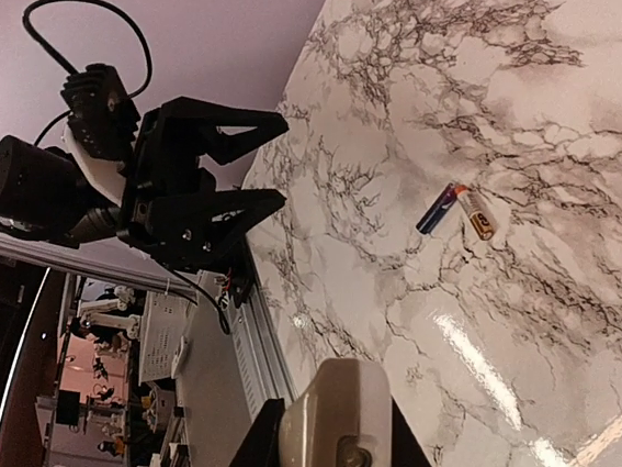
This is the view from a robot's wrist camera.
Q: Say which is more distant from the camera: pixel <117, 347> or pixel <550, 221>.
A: Pixel <117, 347> is further away.
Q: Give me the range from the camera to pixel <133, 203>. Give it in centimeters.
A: 22.0 centimetres, roughly.
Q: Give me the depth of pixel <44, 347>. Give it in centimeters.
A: About 392.2 centimetres.
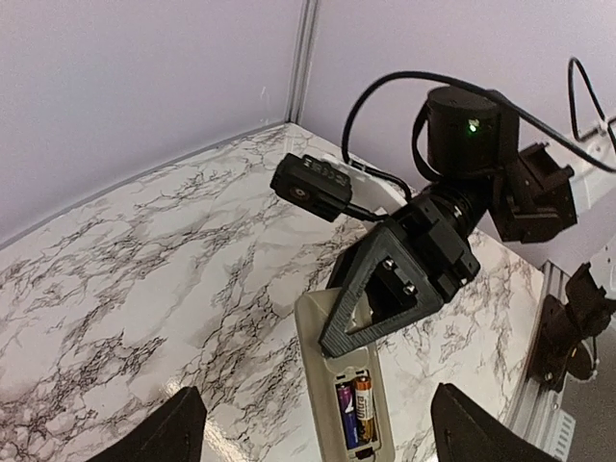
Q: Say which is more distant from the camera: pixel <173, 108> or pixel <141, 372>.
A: Pixel <173, 108> is further away.
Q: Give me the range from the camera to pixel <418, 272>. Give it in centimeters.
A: 19.4 centimetres, roughly.
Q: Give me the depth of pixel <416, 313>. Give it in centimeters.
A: About 19.0 centimetres.
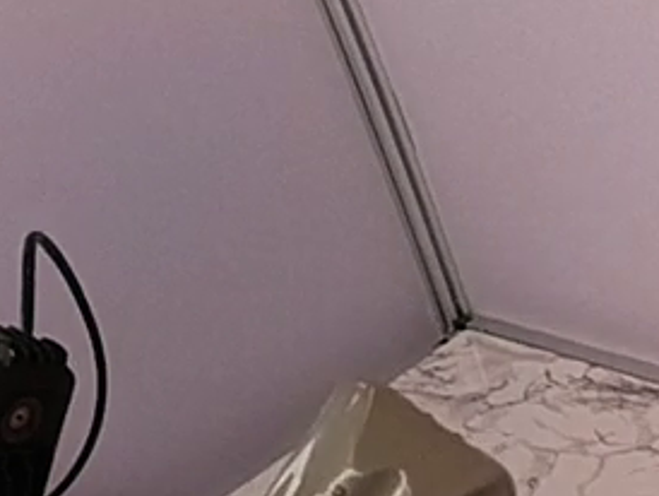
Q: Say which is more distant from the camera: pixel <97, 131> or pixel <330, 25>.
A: Pixel <330, 25> is further away.
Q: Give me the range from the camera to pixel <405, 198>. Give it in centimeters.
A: 92.1 centimetres, roughly.
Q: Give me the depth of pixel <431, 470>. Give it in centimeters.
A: About 17.2 centimetres.
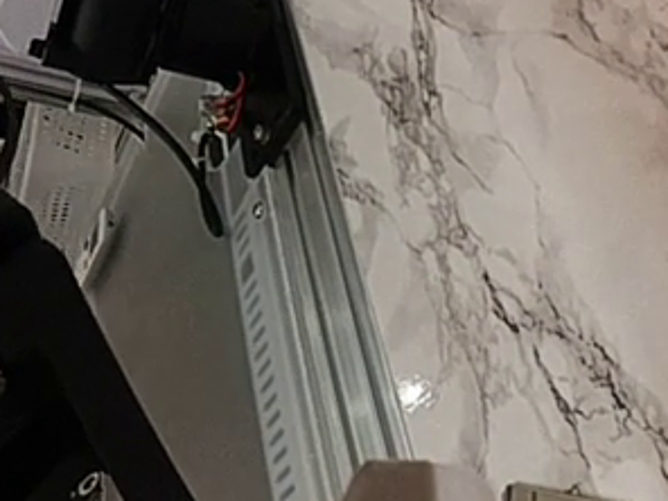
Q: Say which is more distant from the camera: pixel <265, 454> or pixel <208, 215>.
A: Pixel <208, 215> is further away.
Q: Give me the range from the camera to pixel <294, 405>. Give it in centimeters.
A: 40.3 centimetres, roughly.
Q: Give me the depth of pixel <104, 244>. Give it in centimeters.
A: About 80.6 centimetres.
